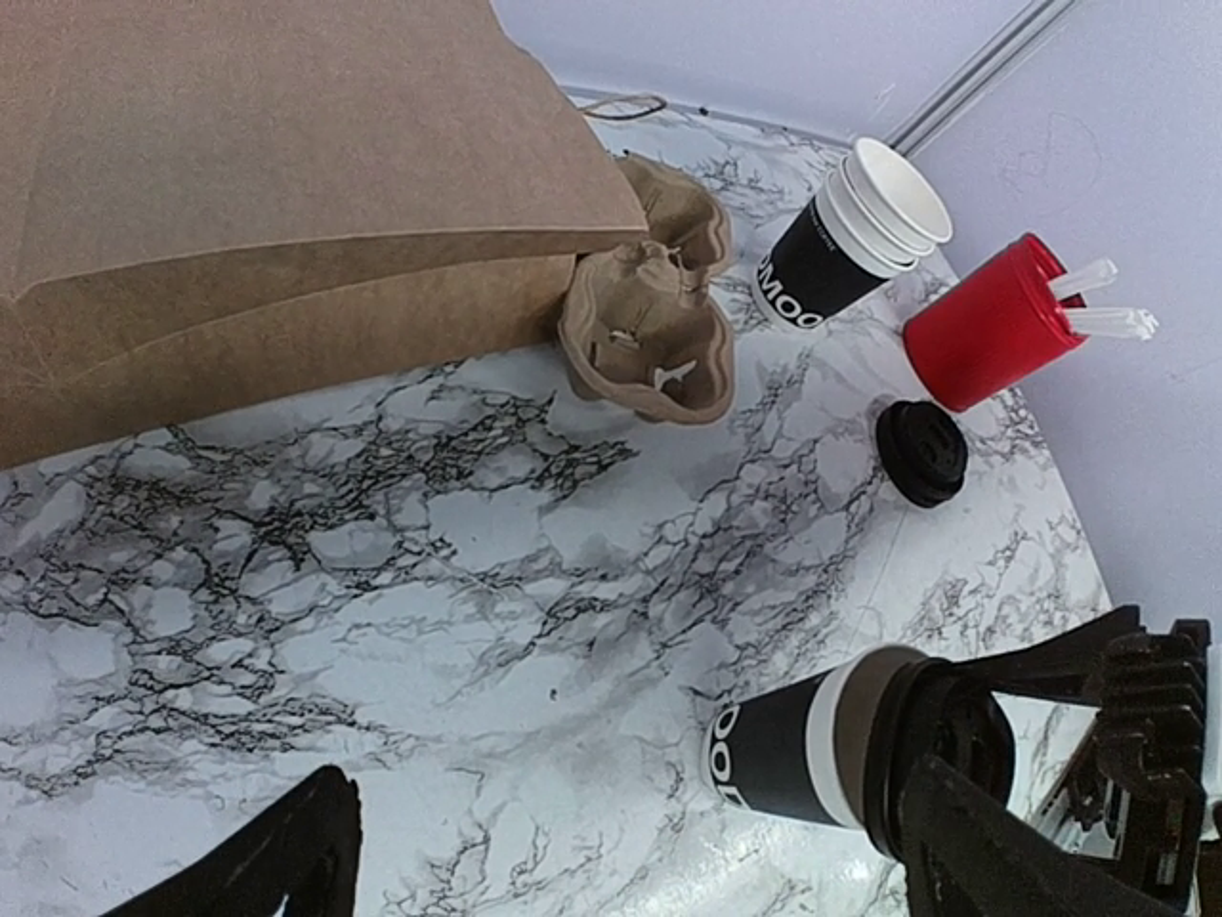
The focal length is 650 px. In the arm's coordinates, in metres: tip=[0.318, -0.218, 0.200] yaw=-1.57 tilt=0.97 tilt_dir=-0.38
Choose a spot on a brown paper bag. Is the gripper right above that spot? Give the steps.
Brown paper bag: at (249, 172)
Going straight down, the gripper lands at: (421, 769)
Gap right in the image: about -0.110 m
Gap up in the image: about 0.186 m
Image right, in the arm's axes = (cos(yaw), sin(yaw)) = (cos(-1.57), sin(-1.57)) = (0.001, -1.000)
Image up, in the arm's axes = (-sin(yaw), cos(yaw)) = (1.000, 0.001)
Move = gap right * image right + gap up * image up = -0.110 * (0.001, -1.000) + 0.186 * (1.000, 0.001) = (0.186, 0.110) m
New position = tip + move = (0.318, -0.218) + (0.186, 0.110) = (0.504, -0.108) m
Length of the move = sqrt(0.186^2 + 0.110^2) = 0.216 m
Lined up (within 0.02 m)? 0.216 >= 0.02, so no
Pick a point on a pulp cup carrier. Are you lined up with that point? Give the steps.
Pulp cup carrier: at (650, 316)
Going straight down, the gripper lands at: (421, 769)
Gap right in the image: about 0.108 m
Gap up in the image: about 0.256 m
Image right, in the arm's axes = (cos(yaw), sin(yaw)) = (cos(-1.57), sin(-1.57)) = (0.001, -1.000)
Image up, in the arm's axes = (-sin(yaw), cos(yaw)) = (1.000, 0.001)
Move = gap right * image right + gap up * image up = 0.108 * (0.001, -1.000) + 0.256 * (1.000, 0.001) = (0.256, -0.108) m
New position = tip + move = (0.318, -0.218) + (0.256, -0.108) = (0.574, -0.326) m
Length of the move = sqrt(0.256^2 + (-0.108)^2) = 0.278 m
Lined up (within 0.02 m)? 0.278 >= 0.02, so no
